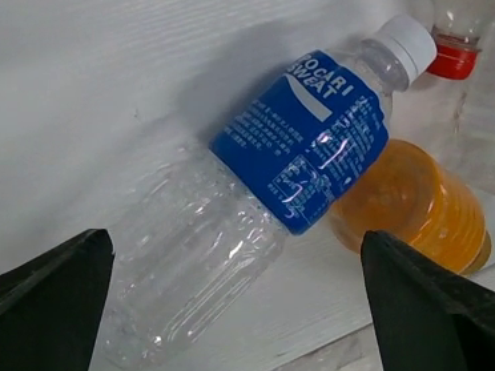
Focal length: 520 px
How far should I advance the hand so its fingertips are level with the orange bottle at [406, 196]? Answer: About 2.9 in
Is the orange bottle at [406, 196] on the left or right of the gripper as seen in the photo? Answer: Right
